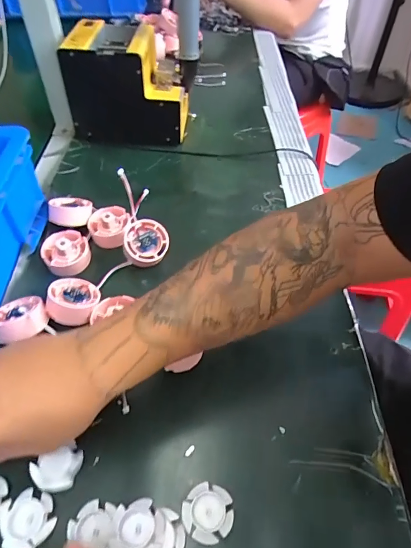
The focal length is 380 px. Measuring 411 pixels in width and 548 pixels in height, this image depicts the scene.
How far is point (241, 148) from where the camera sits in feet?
2.110

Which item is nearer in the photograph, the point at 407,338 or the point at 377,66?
the point at 407,338

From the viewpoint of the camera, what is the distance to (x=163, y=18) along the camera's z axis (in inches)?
35.12

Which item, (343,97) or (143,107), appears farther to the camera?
(343,97)

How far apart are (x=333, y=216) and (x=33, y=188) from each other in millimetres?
393

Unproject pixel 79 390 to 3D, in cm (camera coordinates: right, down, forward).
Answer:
(-8.9, 8.3, 26.8)

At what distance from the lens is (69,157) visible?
637 millimetres

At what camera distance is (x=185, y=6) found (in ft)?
2.007

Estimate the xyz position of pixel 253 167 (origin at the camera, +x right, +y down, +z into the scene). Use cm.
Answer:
(7.8, -17.3, 61.4)

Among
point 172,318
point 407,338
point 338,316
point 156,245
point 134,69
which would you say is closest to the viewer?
point 172,318

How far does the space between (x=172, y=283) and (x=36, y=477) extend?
0.199 metres

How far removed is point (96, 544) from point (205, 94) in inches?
33.96

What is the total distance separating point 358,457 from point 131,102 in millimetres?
561

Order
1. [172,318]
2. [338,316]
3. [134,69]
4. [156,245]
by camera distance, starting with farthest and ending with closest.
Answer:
[134,69], [156,245], [338,316], [172,318]

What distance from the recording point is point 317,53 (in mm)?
1244

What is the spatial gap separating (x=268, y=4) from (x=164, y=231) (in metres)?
0.934

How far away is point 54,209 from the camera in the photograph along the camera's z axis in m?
0.486

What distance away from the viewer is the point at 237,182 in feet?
1.945

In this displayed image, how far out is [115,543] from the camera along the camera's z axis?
279 millimetres

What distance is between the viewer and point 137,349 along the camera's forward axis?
0.918 ft

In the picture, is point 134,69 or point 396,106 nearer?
point 134,69

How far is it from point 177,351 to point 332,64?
129.3 cm

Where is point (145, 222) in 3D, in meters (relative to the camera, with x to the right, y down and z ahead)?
(-0.074, -0.063, 0.470)
